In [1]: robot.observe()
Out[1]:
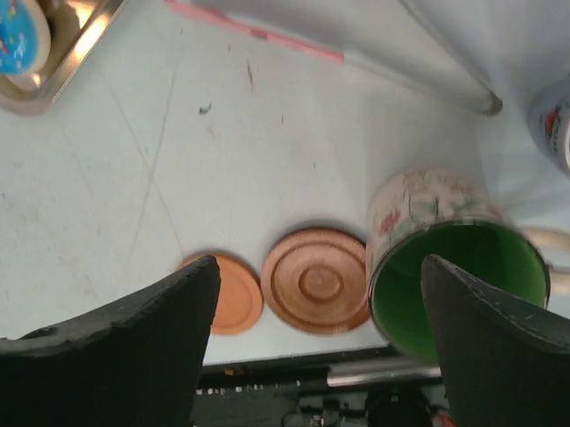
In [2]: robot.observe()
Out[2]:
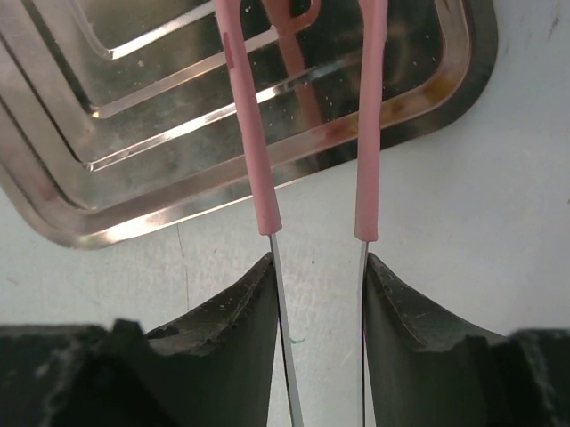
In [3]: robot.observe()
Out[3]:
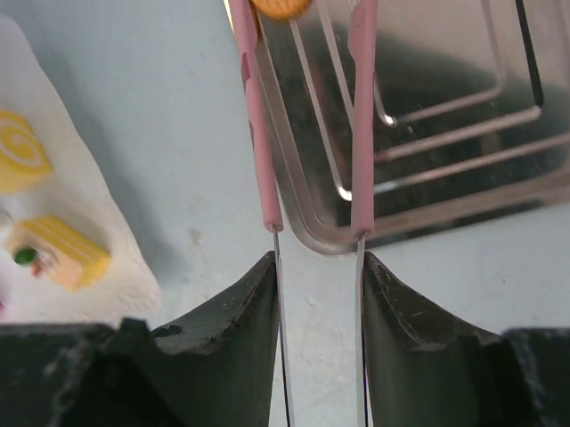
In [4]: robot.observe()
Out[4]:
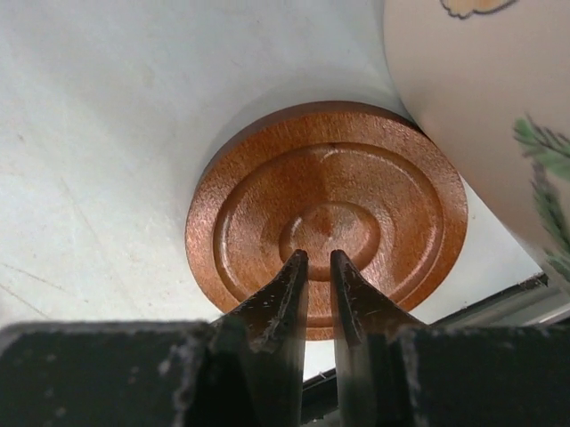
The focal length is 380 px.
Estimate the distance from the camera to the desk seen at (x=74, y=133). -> about 13.2 cm
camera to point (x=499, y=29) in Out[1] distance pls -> about 25.2 cm
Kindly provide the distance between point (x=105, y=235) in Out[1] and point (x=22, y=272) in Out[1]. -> about 11.1 cm
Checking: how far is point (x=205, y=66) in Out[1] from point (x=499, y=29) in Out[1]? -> about 21.5 cm
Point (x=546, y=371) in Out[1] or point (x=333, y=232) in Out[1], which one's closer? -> point (x=546, y=371) in Out[1]
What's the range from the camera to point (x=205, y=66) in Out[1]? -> about 30.0 cm
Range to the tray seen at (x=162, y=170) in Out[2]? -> about 21.2 cm
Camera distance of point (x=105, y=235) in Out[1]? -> about 37.7 cm
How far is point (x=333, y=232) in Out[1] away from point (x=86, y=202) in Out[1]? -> about 22.8 cm
